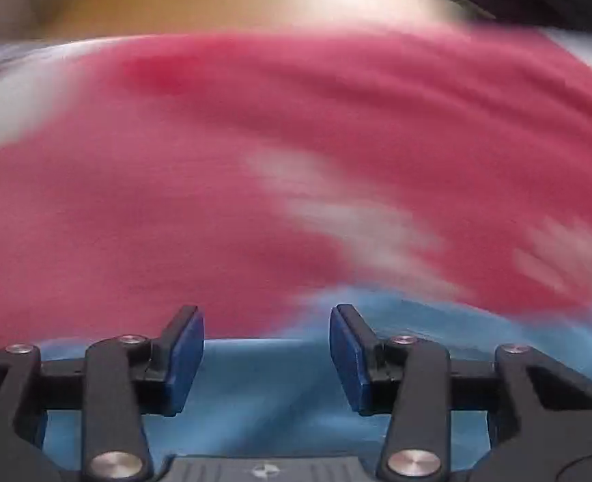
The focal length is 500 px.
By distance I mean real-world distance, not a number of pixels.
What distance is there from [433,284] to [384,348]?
143 millimetres

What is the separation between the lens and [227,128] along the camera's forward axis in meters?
0.281

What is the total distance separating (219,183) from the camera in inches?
10.45

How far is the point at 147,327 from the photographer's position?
23.2cm

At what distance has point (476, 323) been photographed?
0.740ft

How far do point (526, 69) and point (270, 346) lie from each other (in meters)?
0.237

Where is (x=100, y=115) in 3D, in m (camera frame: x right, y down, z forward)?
(-0.120, -0.076, 0.291)

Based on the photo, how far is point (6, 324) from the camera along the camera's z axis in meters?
0.232

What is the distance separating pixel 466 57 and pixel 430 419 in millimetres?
287

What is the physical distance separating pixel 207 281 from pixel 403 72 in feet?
0.564

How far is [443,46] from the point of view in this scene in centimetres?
30.9

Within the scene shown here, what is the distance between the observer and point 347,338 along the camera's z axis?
111mm

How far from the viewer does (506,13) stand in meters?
0.615

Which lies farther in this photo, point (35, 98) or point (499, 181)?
point (35, 98)

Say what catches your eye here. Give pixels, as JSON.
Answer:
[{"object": "blue shirt", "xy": [470, 435]}]

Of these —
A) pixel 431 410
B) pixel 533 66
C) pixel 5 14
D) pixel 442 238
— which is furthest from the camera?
pixel 5 14

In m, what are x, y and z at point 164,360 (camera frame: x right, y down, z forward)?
(-0.025, 0.024, 0.095)
